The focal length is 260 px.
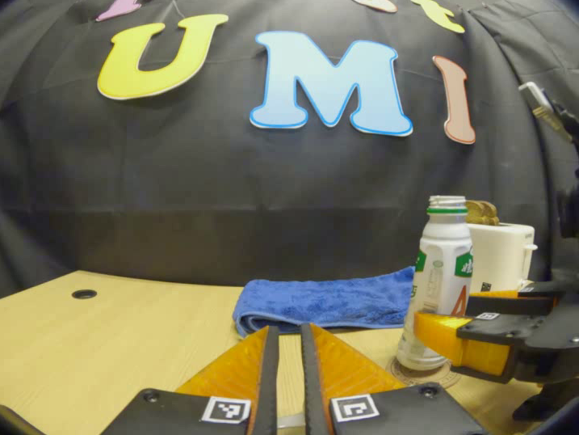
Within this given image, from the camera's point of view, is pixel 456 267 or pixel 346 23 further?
pixel 346 23

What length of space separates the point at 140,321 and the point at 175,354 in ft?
0.42

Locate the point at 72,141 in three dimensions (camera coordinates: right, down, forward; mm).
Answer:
(-584, -232, 489)

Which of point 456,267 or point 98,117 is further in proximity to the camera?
point 98,117

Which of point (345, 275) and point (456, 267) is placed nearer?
point (456, 267)

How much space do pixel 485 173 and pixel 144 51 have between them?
1.08 meters

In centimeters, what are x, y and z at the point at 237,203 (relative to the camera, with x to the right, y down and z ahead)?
(-11.6, -3.6, 57.7)

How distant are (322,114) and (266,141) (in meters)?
0.15

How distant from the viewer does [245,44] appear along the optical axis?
0.55 meters

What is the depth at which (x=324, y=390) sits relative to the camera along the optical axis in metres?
0.07

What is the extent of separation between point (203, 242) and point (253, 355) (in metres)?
0.51

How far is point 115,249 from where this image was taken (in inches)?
21.98

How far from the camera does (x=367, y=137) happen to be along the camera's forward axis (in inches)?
22.90

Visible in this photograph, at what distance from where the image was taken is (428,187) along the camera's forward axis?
0.60 meters

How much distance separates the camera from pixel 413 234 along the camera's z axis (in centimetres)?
61.7

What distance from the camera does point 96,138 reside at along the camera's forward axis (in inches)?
20.00

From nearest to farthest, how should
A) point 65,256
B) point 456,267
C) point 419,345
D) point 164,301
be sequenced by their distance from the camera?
point 456,267 → point 419,345 → point 164,301 → point 65,256

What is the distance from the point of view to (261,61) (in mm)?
554

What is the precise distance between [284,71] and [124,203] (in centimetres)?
53.9

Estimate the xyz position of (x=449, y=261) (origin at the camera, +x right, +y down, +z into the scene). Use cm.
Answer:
(14.1, 4.4, 19.7)

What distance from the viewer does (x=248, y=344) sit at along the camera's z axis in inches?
4.74

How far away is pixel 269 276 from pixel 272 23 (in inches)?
30.79

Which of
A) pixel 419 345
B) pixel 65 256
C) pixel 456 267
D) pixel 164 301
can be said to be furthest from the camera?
pixel 65 256
